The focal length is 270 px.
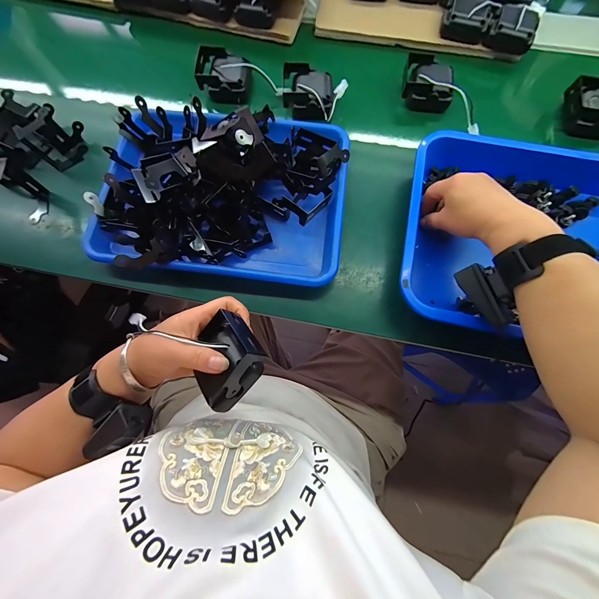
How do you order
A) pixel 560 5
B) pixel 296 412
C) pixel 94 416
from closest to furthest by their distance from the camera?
pixel 94 416
pixel 296 412
pixel 560 5

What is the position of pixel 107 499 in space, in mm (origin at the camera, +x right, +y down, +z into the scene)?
(-144, 150, 201)

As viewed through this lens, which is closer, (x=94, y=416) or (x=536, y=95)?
(x=94, y=416)

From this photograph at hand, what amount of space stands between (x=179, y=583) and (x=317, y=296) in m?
0.285

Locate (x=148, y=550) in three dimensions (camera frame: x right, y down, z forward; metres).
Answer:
(-0.105, 0.174, 0.186)

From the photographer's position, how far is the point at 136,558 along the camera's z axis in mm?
180

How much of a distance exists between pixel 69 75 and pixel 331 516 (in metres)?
1.728

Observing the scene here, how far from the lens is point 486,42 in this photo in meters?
0.443

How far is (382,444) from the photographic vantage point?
482mm

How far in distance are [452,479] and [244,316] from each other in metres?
1.038

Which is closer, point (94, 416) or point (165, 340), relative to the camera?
point (165, 340)

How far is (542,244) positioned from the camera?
229 millimetres

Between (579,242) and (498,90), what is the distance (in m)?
0.748

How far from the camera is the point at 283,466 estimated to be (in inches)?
9.30

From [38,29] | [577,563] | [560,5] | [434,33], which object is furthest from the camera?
[38,29]

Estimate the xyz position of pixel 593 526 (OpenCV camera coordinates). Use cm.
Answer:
(15.9, 12.3, 14.5)

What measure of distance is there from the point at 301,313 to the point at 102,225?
0.942 feet

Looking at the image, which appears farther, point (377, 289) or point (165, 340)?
point (377, 289)

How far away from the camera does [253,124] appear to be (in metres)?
0.333

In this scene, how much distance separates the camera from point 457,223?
29.5 centimetres

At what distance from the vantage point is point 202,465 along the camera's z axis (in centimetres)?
24.0

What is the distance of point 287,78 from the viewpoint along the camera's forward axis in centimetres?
43.6

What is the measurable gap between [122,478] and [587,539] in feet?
1.001
